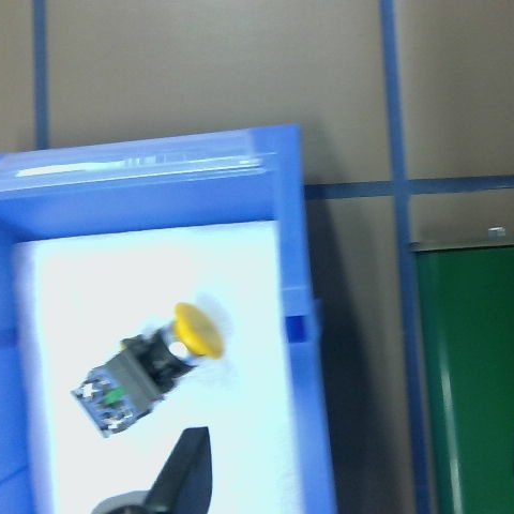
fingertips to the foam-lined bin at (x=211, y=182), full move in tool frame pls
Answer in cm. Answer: left: 7.1; up: 8.6; forward: 11.3
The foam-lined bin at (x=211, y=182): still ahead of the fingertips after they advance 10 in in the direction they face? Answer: No
